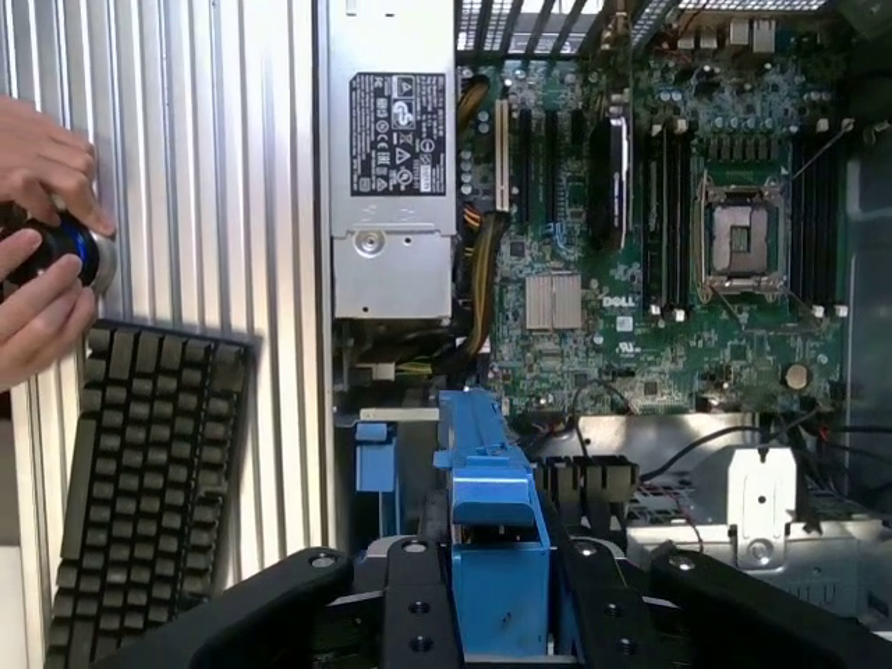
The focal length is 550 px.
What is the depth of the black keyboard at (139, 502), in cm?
43.5
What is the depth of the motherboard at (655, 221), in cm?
44.6
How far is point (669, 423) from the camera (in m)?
0.47
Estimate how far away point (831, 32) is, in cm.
43.0
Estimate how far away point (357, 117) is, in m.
0.29
